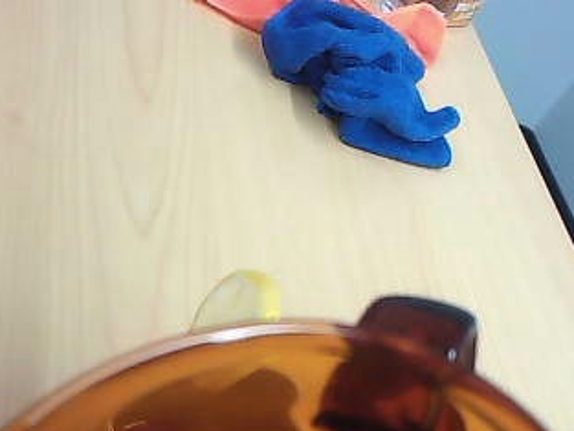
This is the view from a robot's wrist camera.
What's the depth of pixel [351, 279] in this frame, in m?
0.523 m

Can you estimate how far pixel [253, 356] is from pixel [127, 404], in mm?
12 mm

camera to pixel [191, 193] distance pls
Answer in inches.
20.0 in

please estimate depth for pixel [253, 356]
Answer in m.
0.077 m

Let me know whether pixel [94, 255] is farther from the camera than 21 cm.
yes

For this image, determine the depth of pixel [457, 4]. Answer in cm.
81.6 cm

